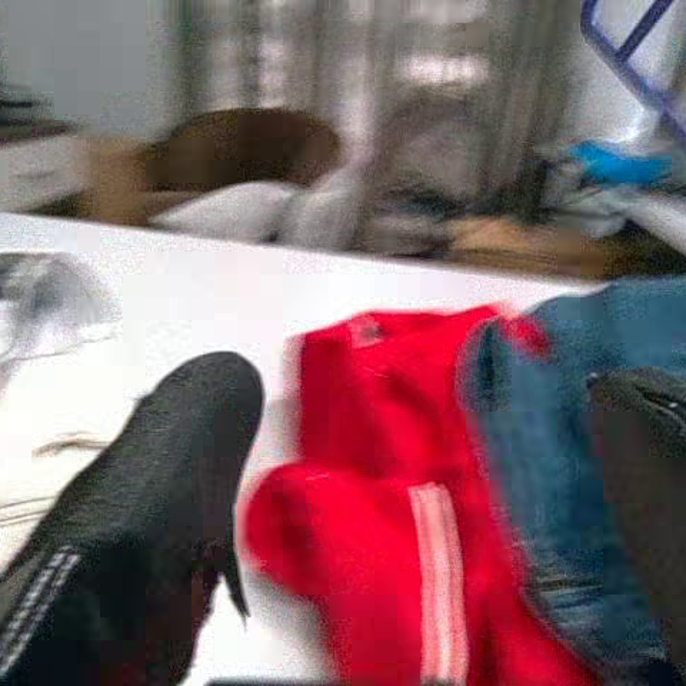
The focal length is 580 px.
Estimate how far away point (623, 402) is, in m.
0.086
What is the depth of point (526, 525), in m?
0.268
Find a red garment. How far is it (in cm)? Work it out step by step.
Pixel: (382, 528)
Edge pixels: (256, 559), (495, 494)
Size in the image = √((495 − 256)² + (559 − 494)²) = 248 px
Real size ≈ 12.0 cm
Depth = focal length × real size / size in the image = 580 × 12.0 / 248 = 28.1 cm
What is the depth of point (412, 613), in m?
0.232
